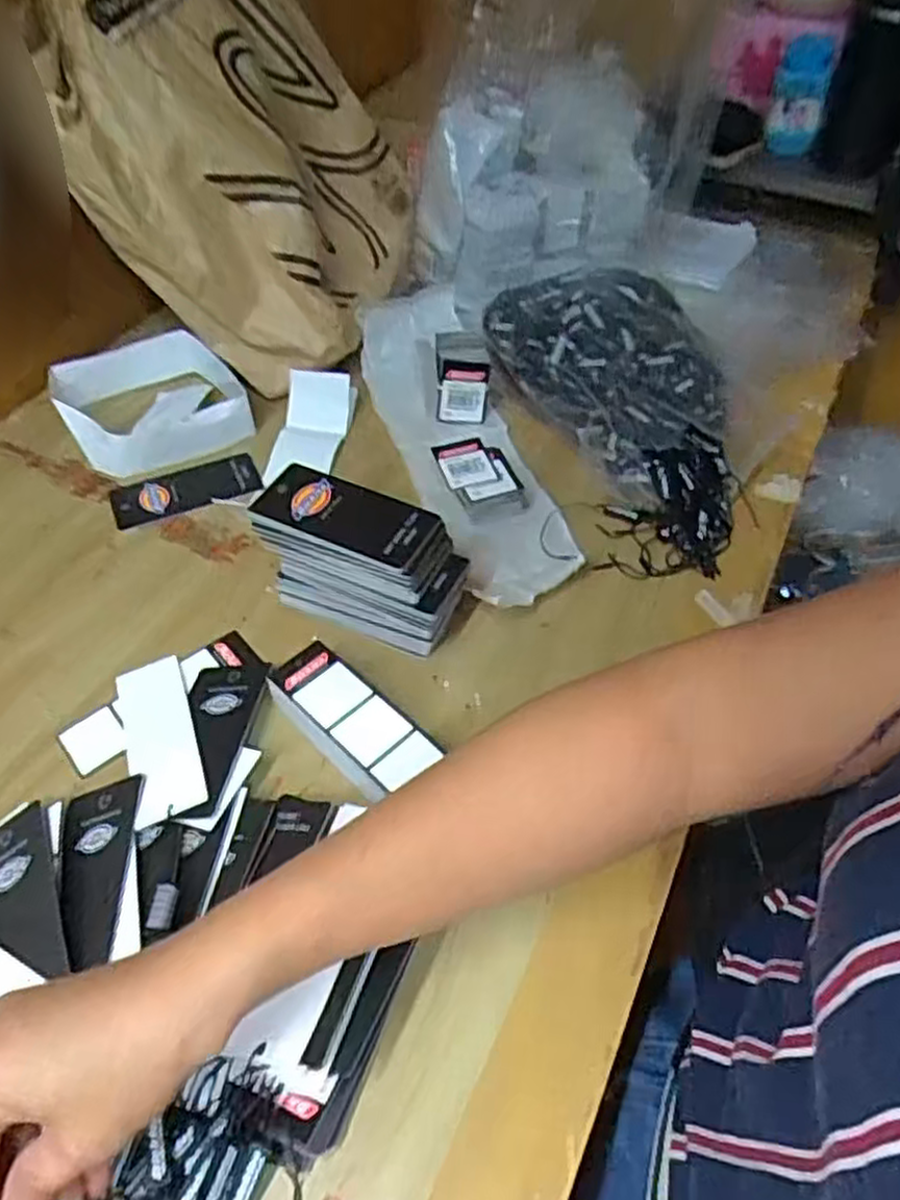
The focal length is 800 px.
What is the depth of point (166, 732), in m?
0.45
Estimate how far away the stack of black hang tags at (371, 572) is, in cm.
49.9
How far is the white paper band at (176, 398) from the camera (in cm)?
63.9
